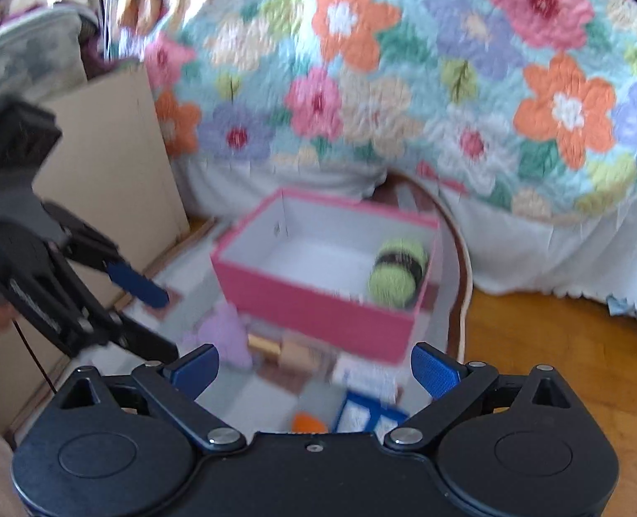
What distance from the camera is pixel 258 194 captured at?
2.071 feet

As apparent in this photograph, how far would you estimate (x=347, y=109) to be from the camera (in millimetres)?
462

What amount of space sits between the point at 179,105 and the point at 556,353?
812 mm

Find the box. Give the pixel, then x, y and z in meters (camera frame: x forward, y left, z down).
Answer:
[318, 300], at (0.364, 0.000, 0.050)

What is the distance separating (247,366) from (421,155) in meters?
0.39

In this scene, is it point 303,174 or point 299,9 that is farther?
point 303,174

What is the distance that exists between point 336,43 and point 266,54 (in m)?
0.18

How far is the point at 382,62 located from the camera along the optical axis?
0.37 m

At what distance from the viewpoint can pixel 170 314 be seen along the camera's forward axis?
454mm

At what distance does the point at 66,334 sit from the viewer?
4.12 inches

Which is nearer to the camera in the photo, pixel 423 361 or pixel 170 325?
pixel 423 361

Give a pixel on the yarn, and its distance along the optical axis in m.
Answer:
(396, 271), 0.409 m

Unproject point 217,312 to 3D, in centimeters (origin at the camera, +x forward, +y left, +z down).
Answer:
(45.8, 15.5, 8.2)

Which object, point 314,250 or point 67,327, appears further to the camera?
point 314,250

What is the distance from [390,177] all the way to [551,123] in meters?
0.33

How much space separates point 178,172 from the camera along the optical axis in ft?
2.06

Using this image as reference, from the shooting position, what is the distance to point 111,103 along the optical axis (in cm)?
38.4

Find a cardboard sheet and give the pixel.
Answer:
[109,175]

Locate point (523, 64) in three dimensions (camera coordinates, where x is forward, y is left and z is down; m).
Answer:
(0.257, -0.246, -0.237)

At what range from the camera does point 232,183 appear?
623 mm
